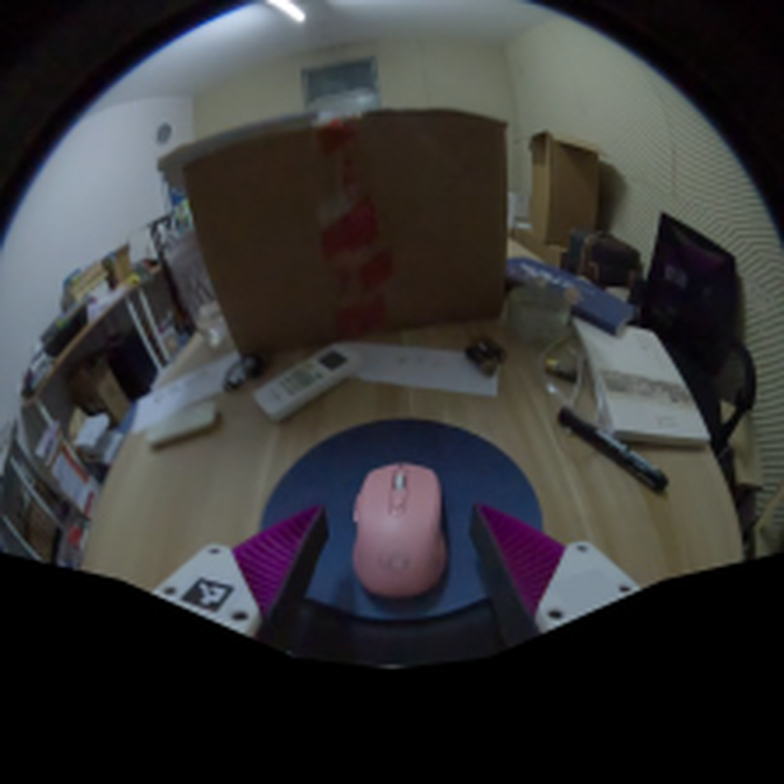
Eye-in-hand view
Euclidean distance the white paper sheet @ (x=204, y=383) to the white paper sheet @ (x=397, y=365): 0.295 meters.
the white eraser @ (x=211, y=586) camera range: 0.071 meters.
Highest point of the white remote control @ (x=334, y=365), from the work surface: 0.018 meters.
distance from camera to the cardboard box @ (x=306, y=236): 0.325 meters.
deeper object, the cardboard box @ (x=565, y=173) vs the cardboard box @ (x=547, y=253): The cardboard box @ (x=547, y=253).
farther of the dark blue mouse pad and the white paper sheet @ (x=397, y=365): The white paper sheet.
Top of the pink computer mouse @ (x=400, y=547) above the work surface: 0.045 meters.
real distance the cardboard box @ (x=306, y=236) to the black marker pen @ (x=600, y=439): 0.392 meters.
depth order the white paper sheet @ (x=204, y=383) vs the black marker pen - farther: The white paper sheet.
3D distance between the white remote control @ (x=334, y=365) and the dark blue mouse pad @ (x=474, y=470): 0.205 meters.
